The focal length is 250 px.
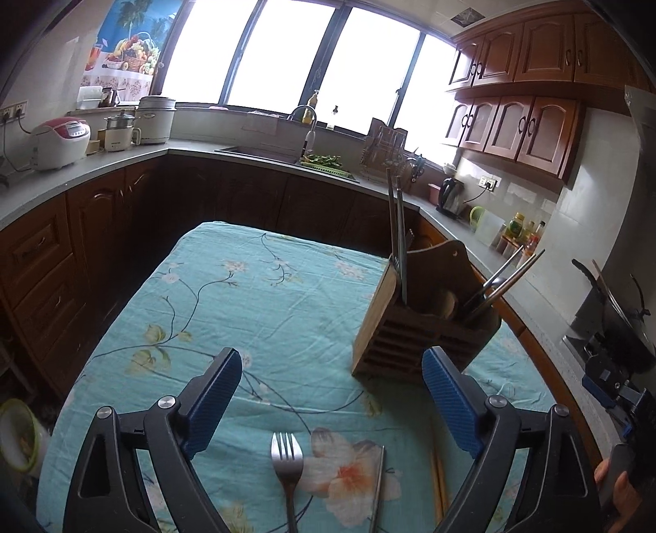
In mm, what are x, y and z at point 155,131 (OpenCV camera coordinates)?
(-1006, -863, 1011)

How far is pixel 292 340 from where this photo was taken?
1.052 feet

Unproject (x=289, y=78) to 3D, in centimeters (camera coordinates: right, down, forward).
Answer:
(-35.1, -175.6, 165.7)

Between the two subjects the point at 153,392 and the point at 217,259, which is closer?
the point at 153,392

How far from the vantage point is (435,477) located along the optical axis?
197 mm

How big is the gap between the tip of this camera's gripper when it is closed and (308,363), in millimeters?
180

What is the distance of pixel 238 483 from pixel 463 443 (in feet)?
0.62

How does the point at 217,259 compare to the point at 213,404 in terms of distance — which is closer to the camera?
the point at 213,404

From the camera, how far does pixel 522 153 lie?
868 millimetres

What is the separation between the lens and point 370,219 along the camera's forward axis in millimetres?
1356

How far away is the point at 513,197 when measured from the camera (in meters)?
1.22

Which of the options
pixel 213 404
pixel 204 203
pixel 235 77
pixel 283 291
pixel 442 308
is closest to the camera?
pixel 213 404

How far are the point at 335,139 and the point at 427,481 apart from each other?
188.4cm

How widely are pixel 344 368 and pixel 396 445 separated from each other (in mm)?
118

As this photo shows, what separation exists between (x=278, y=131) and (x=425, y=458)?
6.156ft

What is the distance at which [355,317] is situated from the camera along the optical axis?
39.9 centimetres

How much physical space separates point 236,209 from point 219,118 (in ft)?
2.78

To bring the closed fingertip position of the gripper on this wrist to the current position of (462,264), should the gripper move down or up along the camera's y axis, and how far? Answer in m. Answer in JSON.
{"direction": "up", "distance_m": 0.055}

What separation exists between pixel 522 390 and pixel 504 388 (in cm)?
5.9

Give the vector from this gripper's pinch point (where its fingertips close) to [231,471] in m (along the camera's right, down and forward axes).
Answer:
(-0.084, 0.128, 0.030)

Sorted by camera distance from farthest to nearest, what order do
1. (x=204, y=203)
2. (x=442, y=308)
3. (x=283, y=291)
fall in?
(x=204, y=203)
(x=283, y=291)
(x=442, y=308)

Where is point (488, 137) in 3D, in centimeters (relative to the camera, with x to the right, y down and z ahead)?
(96.3, -87.7, 113.9)

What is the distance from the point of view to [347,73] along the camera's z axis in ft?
5.45

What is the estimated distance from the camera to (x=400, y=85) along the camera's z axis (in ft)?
5.62

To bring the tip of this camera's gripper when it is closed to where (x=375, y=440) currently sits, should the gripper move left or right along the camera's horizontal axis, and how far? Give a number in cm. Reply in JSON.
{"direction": "right", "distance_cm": 4.8}

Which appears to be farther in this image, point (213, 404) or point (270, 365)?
point (270, 365)

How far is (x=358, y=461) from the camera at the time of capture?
8.02 inches
